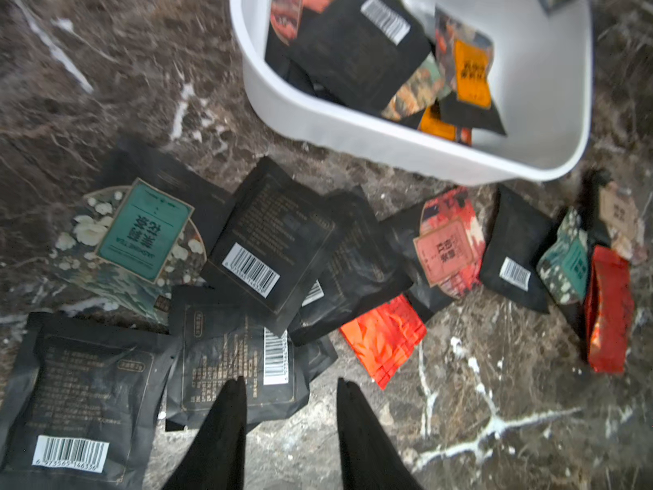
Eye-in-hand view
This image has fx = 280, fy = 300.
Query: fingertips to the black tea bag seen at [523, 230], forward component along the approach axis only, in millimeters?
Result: The approach depth from the fingertips to the black tea bag seen at [523, 230] is about 158 mm.
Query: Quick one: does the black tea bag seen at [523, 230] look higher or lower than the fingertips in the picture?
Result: The black tea bag seen at [523, 230] is higher in the picture.
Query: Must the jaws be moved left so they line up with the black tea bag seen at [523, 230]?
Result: No.
